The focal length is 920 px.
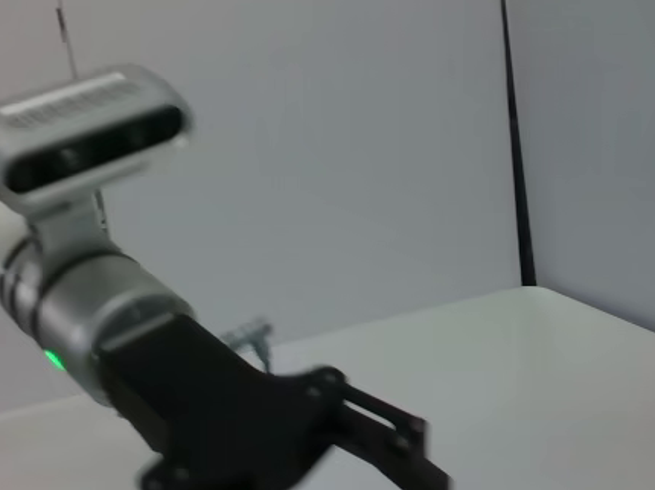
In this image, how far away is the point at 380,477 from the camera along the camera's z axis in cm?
59.8

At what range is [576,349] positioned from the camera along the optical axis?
2.520 ft

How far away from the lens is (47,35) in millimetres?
742

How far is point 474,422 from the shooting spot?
657 mm

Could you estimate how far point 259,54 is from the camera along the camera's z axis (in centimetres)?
80.6

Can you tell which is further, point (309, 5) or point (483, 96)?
point (483, 96)

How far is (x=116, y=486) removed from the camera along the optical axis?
0.64 metres

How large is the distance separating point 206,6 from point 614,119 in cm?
35.7

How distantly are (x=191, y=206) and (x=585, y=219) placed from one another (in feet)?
1.20

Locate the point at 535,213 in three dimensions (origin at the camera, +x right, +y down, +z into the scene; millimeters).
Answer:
(216, -32, 953)

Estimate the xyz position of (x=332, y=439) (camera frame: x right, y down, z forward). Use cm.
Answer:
(0.2, 8.2, 38.7)

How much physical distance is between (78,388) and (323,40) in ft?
1.23

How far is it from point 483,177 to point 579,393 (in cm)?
29.2

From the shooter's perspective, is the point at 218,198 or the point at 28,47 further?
the point at 218,198

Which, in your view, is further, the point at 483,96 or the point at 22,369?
the point at 483,96

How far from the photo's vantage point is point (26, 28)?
735 millimetres

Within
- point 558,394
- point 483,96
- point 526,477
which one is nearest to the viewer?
point 526,477

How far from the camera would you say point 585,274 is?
0.89 m

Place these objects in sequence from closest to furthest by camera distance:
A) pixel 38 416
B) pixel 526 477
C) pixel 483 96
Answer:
pixel 526 477, pixel 38 416, pixel 483 96

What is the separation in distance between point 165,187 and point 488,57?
13.10 inches

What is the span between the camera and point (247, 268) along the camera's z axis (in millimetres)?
849

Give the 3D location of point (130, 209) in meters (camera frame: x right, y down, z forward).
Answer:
(-0.170, -0.031, 0.799)

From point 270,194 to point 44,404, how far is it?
269 millimetres
